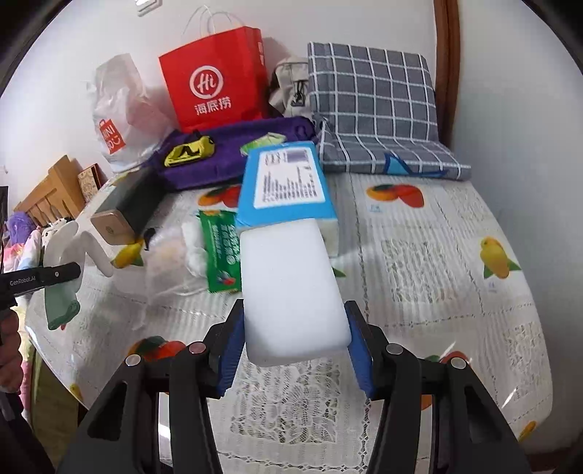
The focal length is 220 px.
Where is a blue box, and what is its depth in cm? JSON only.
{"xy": [284, 186], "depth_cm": 21.1}
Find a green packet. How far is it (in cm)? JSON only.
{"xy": [221, 239], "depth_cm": 23.5}
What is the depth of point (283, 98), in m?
0.43
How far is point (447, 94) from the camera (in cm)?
40.1
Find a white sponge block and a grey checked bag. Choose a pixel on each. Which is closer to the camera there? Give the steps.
White sponge block: pixel (296, 319), depth ~ 10.3 cm
Grey checked bag: pixel (371, 99), depth ~ 34.9 cm
Depths: 10.3 < 34.9
Closer to the camera: white sponge block
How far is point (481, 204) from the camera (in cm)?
26.1
